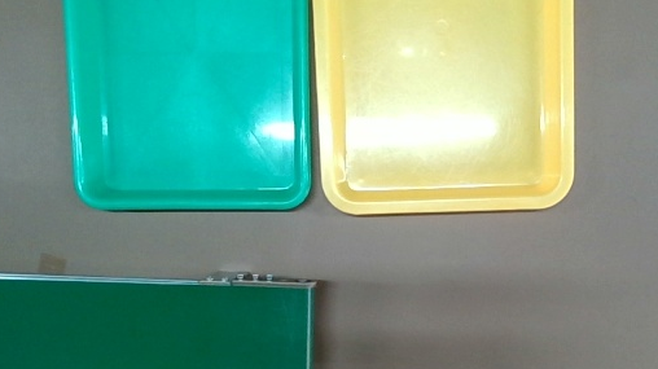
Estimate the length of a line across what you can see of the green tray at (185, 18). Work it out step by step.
Physical size ≈ 25.0 cm
Edge pixels: (69, 69), (307, 66)
Size in pixels = √((307 - 69)² + (69 - 66)²) = 238 px
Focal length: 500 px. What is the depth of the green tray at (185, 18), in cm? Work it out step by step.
Depth = focal length · physical size / size in pixels = 500 · 25.0 / 238 = 52.5 cm
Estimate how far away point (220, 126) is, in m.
0.546
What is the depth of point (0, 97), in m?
0.544
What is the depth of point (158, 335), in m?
0.497
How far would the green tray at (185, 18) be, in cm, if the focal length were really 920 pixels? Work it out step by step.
Depth = focal length · physical size / size in pixels = 920 · 25.0 / 238 = 96.6 cm
